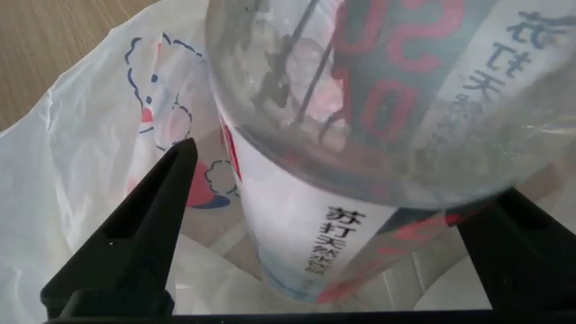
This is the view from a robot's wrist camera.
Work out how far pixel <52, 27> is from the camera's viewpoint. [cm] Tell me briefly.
Somewhere near 23.5 cm.
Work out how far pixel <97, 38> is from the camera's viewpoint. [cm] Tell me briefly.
Somewhere near 22.9 cm.
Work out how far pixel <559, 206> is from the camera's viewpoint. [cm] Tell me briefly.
Somewhere near 17.1 cm.
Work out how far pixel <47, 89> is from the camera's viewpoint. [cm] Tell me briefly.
Somewhere near 19.8 cm.
